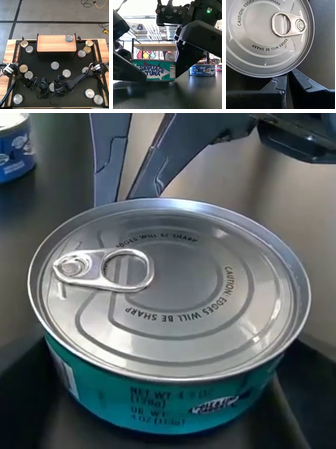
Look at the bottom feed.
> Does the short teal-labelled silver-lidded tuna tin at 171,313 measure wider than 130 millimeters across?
No.
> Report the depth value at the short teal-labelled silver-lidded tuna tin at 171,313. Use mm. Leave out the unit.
82
